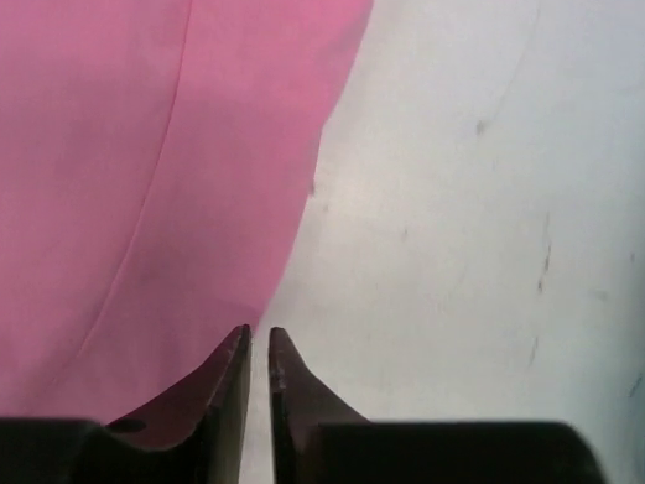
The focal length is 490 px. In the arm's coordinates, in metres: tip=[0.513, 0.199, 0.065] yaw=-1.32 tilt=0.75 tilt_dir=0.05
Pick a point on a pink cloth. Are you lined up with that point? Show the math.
Pink cloth: at (100, 145)
Where the gripper would land if it went straight down: (247, 317)
Gap right in the image: about -0.048 m
Gap up in the image: about 0.060 m
Image right, in the arm's axes = (cos(yaw), sin(yaw)) = (cos(-1.32), sin(-1.32)) = (0.248, -0.969)
Image up, in the arm's axes = (-sin(yaw), cos(yaw)) = (0.969, 0.248)
Move = gap right * image right + gap up * image up = -0.048 * (0.248, -0.969) + 0.060 * (0.969, 0.248) = (0.046, 0.061) m
Target = tip + move = (0.513, 0.199) + (0.046, 0.061) = (0.559, 0.260) m
Length of the move = sqrt(0.046^2 + 0.061^2) = 0.076 m
Lined up (within 0.02 m)? 0.076 >= 0.02, so no
